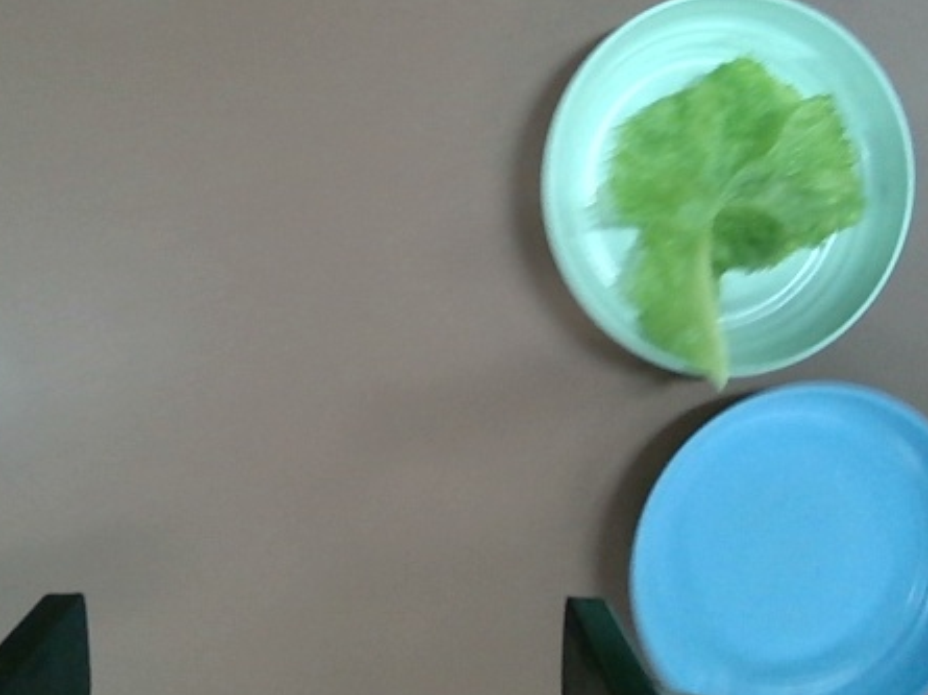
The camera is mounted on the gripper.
Should you shift left or right to be lined up with the leaf at (724, 193)?

Right

Where is the leaf at (724, 193) vertically relative to where my hand is pointing, in the wrist camera image?

Up: 0.114 m

The leaf at (724, 193): still ahead of the fingertips after they advance 0.2 m in the direction they face? Yes or no?

Yes

